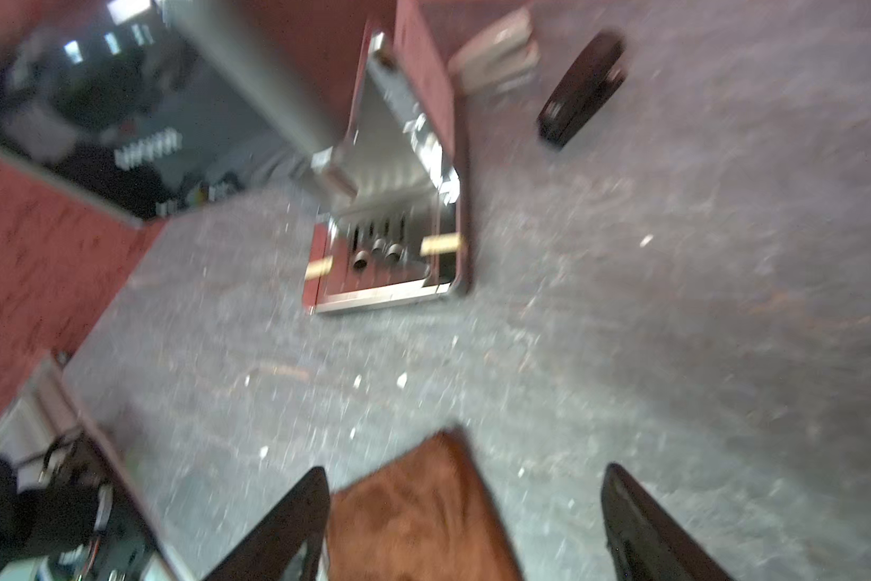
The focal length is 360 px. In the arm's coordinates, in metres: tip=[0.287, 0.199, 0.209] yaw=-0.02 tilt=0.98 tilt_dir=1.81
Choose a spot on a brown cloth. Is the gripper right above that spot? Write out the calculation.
Brown cloth: pixel (418, 543)
Spot straight below the gripper: (557, 487)
Error right in the image ~ -0.105 m
Error up in the image ~ -0.036 m
Image right, in the arm's axes = (cos(yaw), sin(yaw)) = (cos(-0.02), sin(-0.02)) = (1.000, -0.020)
Image up, in the arm's axes = (-sin(yaw), cos(yaw)) = (0.020, 1.000)
Move = error right * image right + error up * image up = -0.105 * (1.000, -0.020) + (-0.036) * (0.020, 1.000) = (-0.106, -0.034) m
Target = tip + move = (0.287, 0.199) + (-0.106, -0.034) = (0.181, 0.165) m
Distance to move = sqrt((-0.106)**2 + (-0.034)**2) = 0.111 m
Lined up (within 0.02 m)? 0.111 >= 0.02, so no
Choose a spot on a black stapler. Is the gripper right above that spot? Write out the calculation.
Black stapler: pixel (591, 80)
Spot straight below the gripper: (557, 487)
Error right in the image ~ 0.075 m
Error up in the image ~ 0.316 m
Image right, in the arm's axes = (cos(yaw), sin(yaw)) = (cos(-0.02), sin(-0.02)) = (1.000, -0.020)
Image up, in the arm's axes = (-sin(yaw), cos(yaw)) = (0.020, 1.000)
Move = error right * image right + error up * image up = 0.075 * (1.000, -0.020) + 0.316 * (0.020, 1.000) = (0.081, 0.315) m
Target = tip + move = (0.287, 0.199) + (0.081, 0.315) = (0.368, 0.514) m
Distance to move = sqrt(0.081**2 + 0.315**2) = 0.325 m
Lined up (within 0.02 m)? 0.325 >= 0.02, so no
